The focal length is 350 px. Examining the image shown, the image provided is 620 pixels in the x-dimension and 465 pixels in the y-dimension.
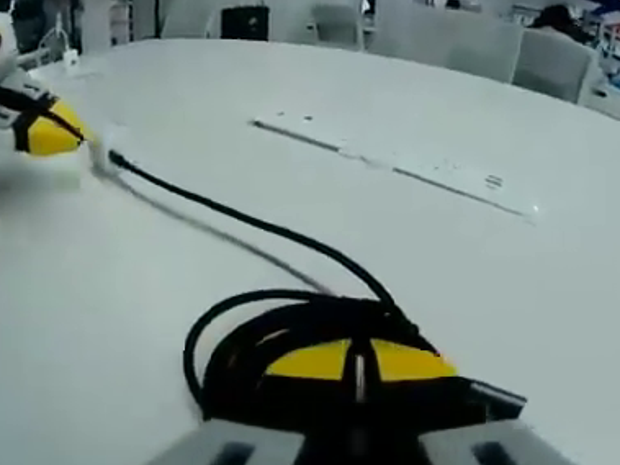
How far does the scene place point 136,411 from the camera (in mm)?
111

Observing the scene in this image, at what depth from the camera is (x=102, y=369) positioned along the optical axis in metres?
0.12

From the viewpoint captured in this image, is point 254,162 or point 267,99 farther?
point 267,99

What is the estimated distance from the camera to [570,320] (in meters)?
0.14

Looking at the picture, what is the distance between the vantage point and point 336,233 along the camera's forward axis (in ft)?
0.68

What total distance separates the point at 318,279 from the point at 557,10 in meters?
2.15

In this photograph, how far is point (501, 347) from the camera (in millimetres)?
135

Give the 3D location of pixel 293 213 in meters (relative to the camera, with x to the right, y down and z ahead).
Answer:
(-0.011, -0.012, 0.223)

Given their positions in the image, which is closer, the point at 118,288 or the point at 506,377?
the point at 506,377

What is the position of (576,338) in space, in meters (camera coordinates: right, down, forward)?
(0.131, 0.059, 0.131)

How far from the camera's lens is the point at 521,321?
0.477 ft

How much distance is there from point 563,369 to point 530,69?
1540mm

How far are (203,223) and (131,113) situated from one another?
0.30 metres

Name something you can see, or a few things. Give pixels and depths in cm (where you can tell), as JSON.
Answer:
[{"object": "small white charger adapter", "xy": [100, 149], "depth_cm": 26.3}, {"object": "black Type-C cable", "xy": [254, 223]}, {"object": "coil", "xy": [236, 341], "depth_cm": 14.4}, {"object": "long flat white strip", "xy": [391, 166], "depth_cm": 28.0}]

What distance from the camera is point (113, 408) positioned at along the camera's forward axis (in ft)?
0.36

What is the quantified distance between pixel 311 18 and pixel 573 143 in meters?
2.53

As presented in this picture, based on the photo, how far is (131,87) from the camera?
545mm

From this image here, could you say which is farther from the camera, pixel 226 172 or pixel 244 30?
pixel 244 30
